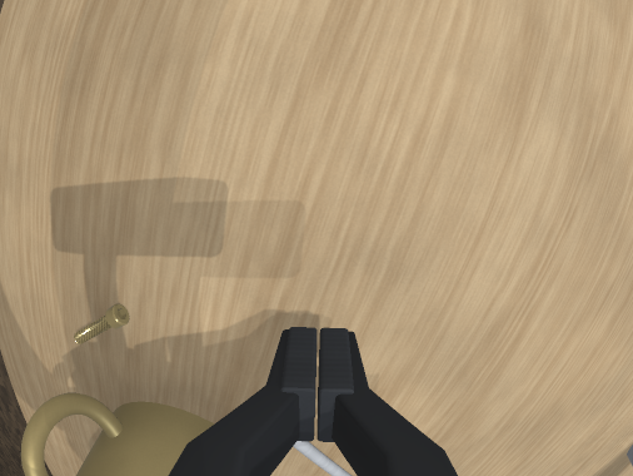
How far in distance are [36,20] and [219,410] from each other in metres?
0.192

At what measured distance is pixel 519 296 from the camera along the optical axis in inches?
4.61

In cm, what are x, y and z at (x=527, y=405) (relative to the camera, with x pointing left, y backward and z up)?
(-11.5, -14.0, -9.1)

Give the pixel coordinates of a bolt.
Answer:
[109, 321]

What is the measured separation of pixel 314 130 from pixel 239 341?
3.27 inches

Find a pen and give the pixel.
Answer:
(322, 460)

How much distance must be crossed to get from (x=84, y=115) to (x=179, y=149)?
0.141 ft

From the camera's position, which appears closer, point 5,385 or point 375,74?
point 375,74

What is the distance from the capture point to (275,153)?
0.101 m

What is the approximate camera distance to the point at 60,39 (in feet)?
0.278

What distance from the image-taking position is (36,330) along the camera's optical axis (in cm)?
12.8

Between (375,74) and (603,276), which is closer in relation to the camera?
(375,74)

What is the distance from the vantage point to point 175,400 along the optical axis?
137 mm

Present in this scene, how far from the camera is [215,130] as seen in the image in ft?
0.323

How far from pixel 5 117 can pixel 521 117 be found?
0.678 ft

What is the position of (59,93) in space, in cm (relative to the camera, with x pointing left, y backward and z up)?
(9.8, -9.2, 5.5)

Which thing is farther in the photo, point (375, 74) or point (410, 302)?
point (410, 302)

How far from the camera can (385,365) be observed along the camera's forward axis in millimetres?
127

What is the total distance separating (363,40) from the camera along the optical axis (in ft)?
0.292
